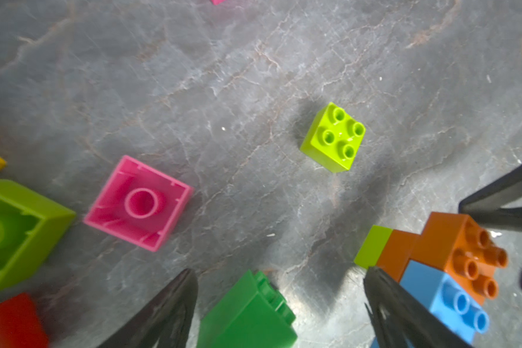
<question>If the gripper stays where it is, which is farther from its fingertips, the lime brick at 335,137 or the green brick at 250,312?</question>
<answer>the lime brick</answer>
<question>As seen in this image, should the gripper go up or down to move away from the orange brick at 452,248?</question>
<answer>down</answer>
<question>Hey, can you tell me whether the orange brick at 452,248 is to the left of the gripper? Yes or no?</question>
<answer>no</answer>
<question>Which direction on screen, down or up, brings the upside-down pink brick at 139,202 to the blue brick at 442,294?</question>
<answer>down</answer>
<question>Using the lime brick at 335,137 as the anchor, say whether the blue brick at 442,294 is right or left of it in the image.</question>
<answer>right</answer>
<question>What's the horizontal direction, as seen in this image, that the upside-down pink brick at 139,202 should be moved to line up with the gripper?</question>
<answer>right</answer>
